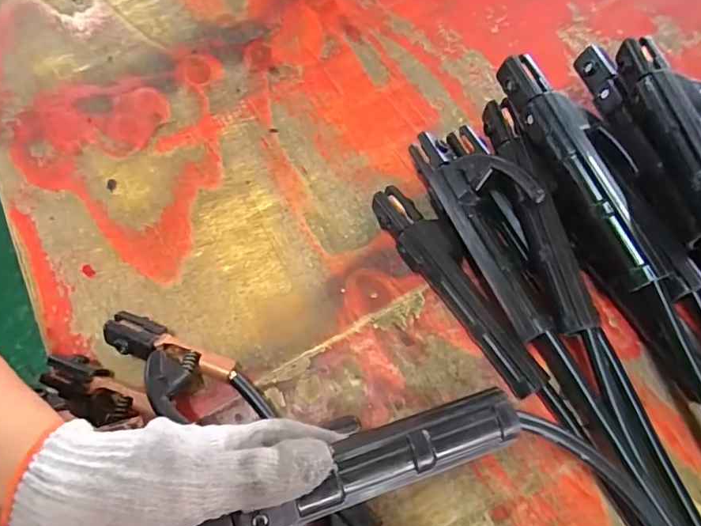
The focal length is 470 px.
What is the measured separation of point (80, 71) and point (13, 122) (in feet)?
0.28

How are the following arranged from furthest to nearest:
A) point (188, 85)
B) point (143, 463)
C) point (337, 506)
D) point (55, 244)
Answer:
point (188, 85) > point (55, 244) > point (337, 506) > point (143, 463)

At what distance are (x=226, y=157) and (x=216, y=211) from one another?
6.1 centimetres

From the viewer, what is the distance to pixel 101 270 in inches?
16.30

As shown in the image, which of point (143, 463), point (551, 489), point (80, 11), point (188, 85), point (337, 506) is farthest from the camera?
point (80, 11)

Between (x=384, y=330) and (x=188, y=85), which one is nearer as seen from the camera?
(x=384, y=330)

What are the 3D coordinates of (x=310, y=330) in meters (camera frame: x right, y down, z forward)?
(-0.032, 0.054, 0.383)

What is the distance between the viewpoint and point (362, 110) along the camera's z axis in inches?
18.60

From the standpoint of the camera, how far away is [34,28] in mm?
551

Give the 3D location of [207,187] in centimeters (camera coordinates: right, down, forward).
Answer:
(-13.2, -6.9, 44.0)

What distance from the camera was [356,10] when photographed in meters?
0.53

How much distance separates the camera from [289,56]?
0.51 metres

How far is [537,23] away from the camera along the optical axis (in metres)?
0.52

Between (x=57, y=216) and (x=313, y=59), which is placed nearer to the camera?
(x=57, y=216)

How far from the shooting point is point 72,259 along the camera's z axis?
1.372 feet

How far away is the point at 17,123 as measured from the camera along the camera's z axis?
48.4cm

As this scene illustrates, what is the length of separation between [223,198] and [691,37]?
51.0 centimetres

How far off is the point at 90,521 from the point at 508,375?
26.5cm

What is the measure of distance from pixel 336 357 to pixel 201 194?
0.20 m

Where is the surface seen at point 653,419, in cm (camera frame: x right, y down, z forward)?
(22.6, 11.7, 34.9)

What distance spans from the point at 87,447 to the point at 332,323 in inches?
7.84

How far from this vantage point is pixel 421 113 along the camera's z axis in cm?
46.6

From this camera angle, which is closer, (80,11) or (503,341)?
(503,341)
